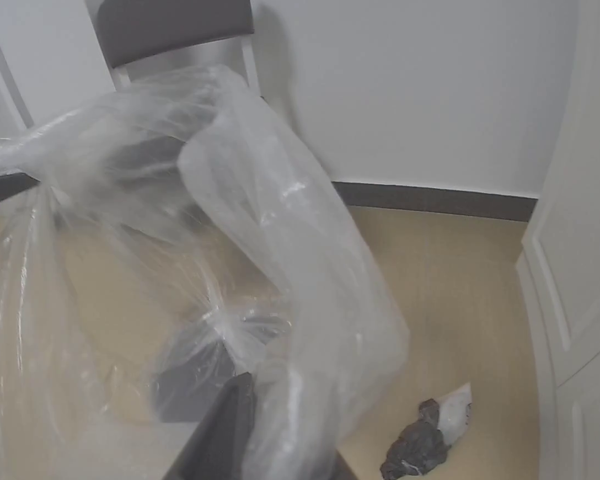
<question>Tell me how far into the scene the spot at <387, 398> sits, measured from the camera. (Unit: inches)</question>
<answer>The distance between the lens and the spot at <387, 398> is 21.0 inches.</answer>
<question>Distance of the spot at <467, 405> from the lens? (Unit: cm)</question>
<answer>Relative to the camera, the spot at <467, 405> sits at a depth of 43.1 centimeters.</answer>
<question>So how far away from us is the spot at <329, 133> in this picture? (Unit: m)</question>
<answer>The z-distance from the camera to the spot at <329, 133> is 0.862 meters.</answer>
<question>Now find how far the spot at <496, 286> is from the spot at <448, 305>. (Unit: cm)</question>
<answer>A straight line from the spot at <448, 305> to the spot at <496, 286> would be 15.9 centimeters long.</answer>
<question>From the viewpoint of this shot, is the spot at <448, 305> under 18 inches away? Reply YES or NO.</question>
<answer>NO</answer>
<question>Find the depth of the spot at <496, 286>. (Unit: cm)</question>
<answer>Along the camera's viewing axis, the spot at <496, 286> is 69.0 centimeters out.</answer>
